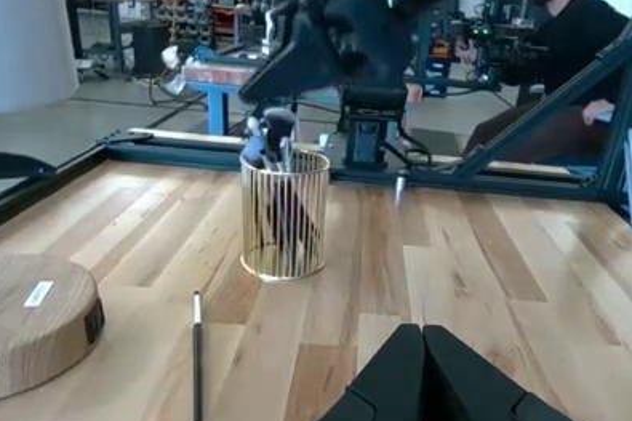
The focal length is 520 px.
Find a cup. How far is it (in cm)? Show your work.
Location: (285, 212)
Edges: (242, 216), (324, 216)
Apparent span = 324 − 242 = 82 px
Actual span ≈ 7.2 cm
Distance = focal length × actual span / apparent span = 520 × 7.2 / 82 = 45.7 cm
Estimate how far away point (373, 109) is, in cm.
70.8
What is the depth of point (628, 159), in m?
0.727
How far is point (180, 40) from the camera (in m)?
4.679
